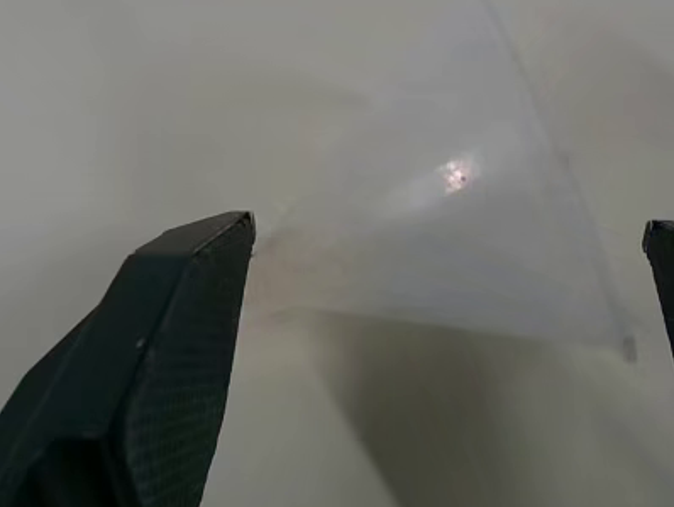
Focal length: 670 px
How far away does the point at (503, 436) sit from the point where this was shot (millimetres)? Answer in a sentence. The point at (503, 436) appears at a camera distance of 122 millimetres.
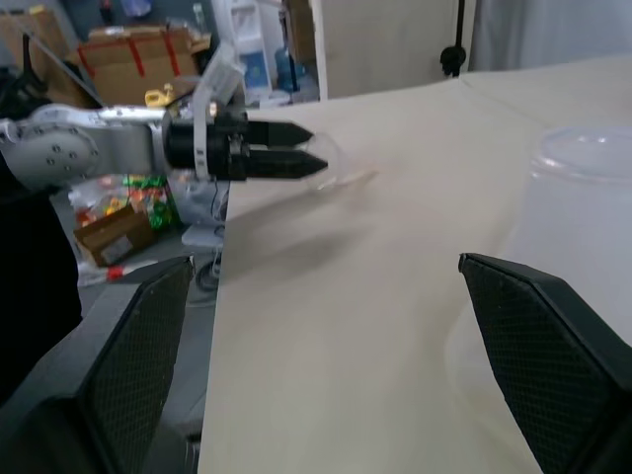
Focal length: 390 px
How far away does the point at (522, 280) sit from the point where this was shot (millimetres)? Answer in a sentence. The point at (522, 280) appears at a camera distance of 77 millimetres.
